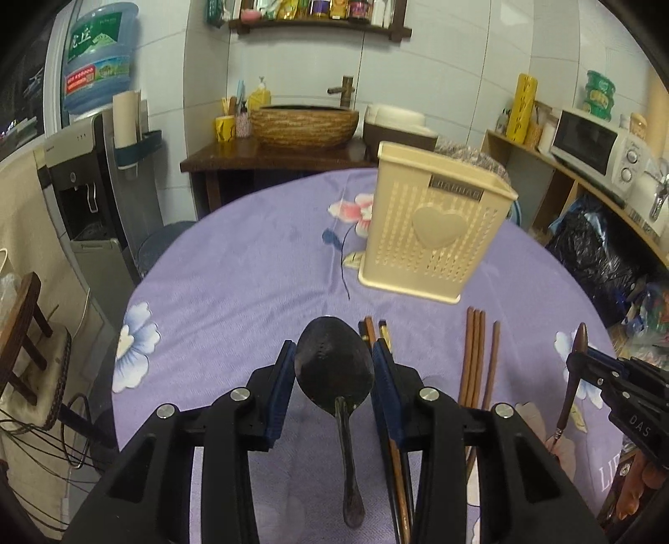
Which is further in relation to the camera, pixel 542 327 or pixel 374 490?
pixel 542 327

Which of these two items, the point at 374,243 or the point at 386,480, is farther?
the point at 374,243

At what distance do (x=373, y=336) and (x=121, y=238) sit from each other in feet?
2.746

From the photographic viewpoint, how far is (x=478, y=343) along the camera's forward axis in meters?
0.249

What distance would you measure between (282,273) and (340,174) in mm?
313

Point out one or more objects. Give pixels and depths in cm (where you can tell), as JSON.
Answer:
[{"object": "dark metal spoon", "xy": [335, 368], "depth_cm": 10.8}, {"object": "microwave", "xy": [594, 147]}, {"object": "water dispenser", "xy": [84, 188]}, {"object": "cream perforated utensil holder", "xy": [431, 226], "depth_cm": 23.2}, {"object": "basin counter", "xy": [279, 159], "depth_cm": 68.7}]

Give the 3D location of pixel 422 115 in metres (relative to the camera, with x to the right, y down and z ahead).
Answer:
(0.257, -0.487, 0.610)

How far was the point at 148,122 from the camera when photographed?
58.4 centimetres

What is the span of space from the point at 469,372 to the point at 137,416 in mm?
318

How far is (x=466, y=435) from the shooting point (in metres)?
0.060

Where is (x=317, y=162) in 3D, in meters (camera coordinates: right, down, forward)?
(-0.053, -0.348, 0.698)

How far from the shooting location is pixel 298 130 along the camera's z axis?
2.185ft

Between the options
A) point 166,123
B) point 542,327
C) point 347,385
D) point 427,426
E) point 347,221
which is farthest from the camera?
point 166,123

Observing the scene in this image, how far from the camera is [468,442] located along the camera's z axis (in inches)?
2.41

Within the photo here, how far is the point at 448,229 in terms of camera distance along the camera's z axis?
230mm

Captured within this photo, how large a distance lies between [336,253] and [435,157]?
17.5 cm

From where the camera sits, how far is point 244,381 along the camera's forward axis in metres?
0.199

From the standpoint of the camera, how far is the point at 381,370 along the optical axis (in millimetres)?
98
